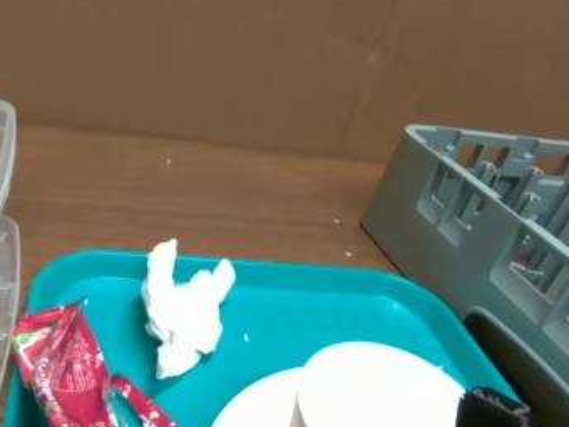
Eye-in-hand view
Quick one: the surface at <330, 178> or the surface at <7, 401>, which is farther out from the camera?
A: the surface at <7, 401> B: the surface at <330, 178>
B
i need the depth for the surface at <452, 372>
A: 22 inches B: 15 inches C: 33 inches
B
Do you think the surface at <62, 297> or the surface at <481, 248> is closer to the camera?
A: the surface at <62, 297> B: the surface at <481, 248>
A
